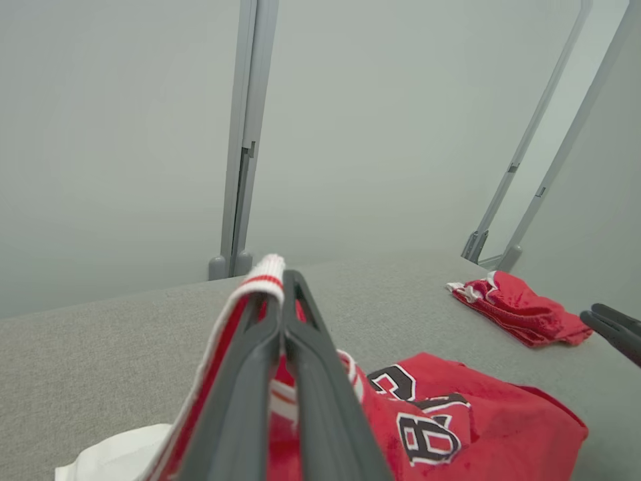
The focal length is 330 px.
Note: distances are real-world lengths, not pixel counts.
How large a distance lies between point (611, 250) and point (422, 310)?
84.5 cm

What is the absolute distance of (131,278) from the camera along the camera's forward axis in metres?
0.643

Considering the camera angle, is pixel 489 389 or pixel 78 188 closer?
pixel 489 389

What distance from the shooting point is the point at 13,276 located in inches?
20.10

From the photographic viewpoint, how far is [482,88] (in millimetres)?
969

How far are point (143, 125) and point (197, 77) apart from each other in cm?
12.5

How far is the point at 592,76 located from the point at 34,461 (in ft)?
4.748

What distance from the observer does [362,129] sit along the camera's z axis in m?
0.813

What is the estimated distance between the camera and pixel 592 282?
3.345ft

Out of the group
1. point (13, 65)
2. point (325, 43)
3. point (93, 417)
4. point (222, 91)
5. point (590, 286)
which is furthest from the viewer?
point (590, 286)

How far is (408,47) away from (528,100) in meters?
0.578

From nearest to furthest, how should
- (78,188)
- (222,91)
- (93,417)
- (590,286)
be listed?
(93,417), (78,188), (222,91), (590,286)

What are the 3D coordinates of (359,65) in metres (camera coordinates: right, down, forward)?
(0.083, -0.375, 0.726)

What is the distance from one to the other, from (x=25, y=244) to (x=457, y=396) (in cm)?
67.1

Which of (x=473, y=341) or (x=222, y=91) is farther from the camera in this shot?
(x=222, y=91)

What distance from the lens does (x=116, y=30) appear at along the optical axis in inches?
18.09

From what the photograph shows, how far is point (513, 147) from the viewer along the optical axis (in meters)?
1.196

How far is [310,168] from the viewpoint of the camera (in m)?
0.783

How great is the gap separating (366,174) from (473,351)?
57.0 cm

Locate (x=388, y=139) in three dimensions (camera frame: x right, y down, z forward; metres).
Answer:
(0.172, -0.257, 0.873)

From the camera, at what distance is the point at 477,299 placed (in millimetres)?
502

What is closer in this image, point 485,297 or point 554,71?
point 485,297

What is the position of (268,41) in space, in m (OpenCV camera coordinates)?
(-0.095, -0.363, 0.601)
